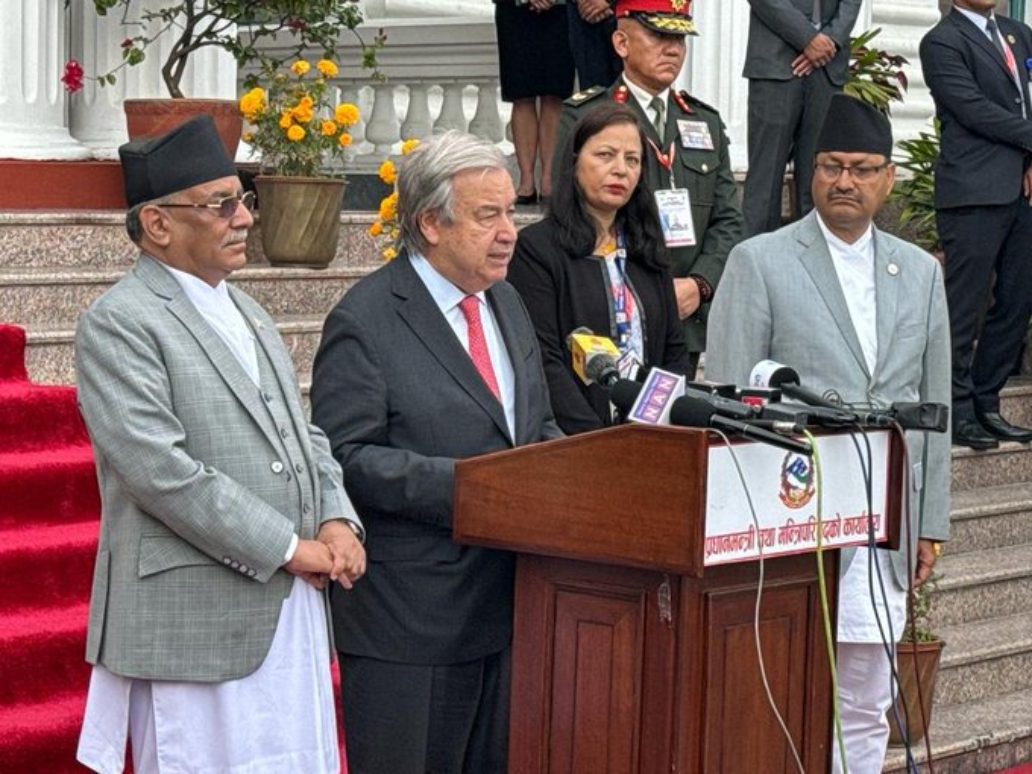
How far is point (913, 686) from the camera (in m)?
11.358
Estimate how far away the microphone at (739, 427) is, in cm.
631.3
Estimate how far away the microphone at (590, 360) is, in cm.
677.3
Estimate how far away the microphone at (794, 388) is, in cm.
700.3
